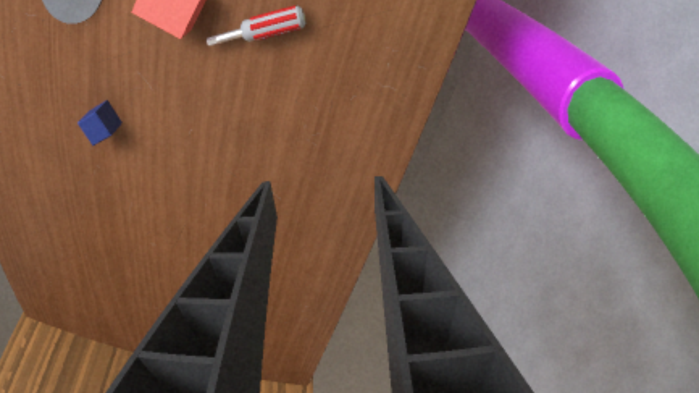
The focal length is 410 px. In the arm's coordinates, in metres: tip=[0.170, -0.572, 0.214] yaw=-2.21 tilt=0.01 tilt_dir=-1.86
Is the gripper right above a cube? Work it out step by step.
Cube: at (99, 123)
Spot straight below the gripper: (331, 16)
Error right in the picture: about -0.250 m
Error up in the picture: about -0.075 m
Picture right, in the arm's axes = (cos(yaw), sin(yaw)) = (cos(-2.21), sin(-2.21)) = (-0.597, -0.803)
Picture up, in the arm's axes = (-sin(yaw), cos(yaw)) = (0.803, -0.597)
Move = error right * picture right + error up * picture up = -0.250 * (-0.597, -0.803) + (-0.075) * (0.803, -0.597) = (0.089, 0.246) m
New position = tip + move = (0.170, -0.572) + (0.089, 0.246) = (0.259, -0.326) m
Length of the move = sqrt(0.089^2 + 0.246^2) = 0.262 m
Lined up (within 0.02 m)? 0.262 >= 0.02, so no
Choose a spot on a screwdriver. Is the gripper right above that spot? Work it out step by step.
Screwdriver: at (265, 26)
Spot straight below the gripper: (331, 16)
Error right in the picture: about -0.057 m
Error up in the picture: about 0.000 m
Picture right, in the arm's axes = (cos(yaw), sin(yaw)) = (cos(-2.21), sin(-2.21)) = (-0.597, -0.803)
Picture up, in the arm's axes = (-sin(yaw), cos(yaw)) = (0.803, -0.597)
Move = error right * picture right + error up * picture up = -0.057 * (-0.597, -0.803) + 0.000 * (0.803, -0.597) = (0.034, 0.046) m
New position = tip + move = (0.170, -0.572) + (0.034, 0.046) = (0.204, -0.526) m
Length of the move = sqrt(0.034^2 + 0.046^2) = 0.057 m
Lined up (within 0.02 m)? 0.057 >= 0.02, so no
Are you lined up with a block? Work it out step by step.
Block: at (170, 0)
Spot straight below the gripper: (331, 16)
Error right in the picture: about -0.138 m
Error up in the picture: about 0.035 m
Picture right, in the arm's axes = (cos(yaw), sin(yaw)) = (cos(-2.21), sin(-2.21)) = (-0.597, -0.803)
Picture up, in the arm's axes = (-sin(yaw), cos(yaw)) = (0.803, -0.597)
Move = error right * picture right + error up * picture up = -0.138 * (-0.597, -0.803) + 0.035 * (0.803, -0.597) = (0.110, 0.090) m
New position = tip + move = (0.170, -0.572) + (0.110, 0.090) = (0.280, -0.482) m
Length of the move = sqrt(0.110^2 + 0.090^2) = 0.142 m
Lined up (within 0.02 m)? 0.142 >= 0.02, so no
